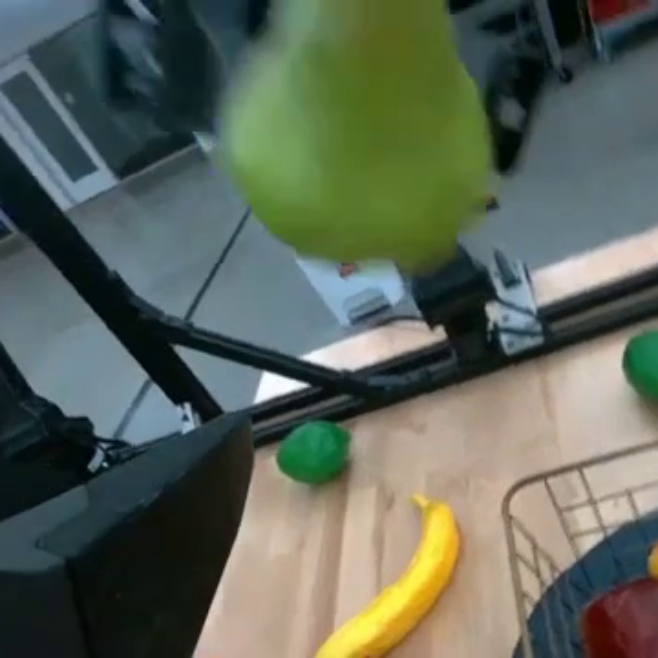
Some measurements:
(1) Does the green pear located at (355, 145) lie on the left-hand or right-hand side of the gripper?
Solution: left
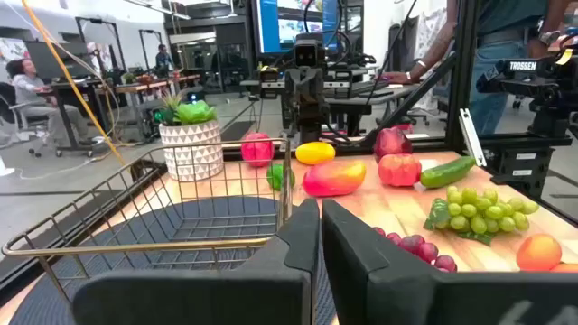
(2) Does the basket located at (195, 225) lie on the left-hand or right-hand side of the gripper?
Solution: left
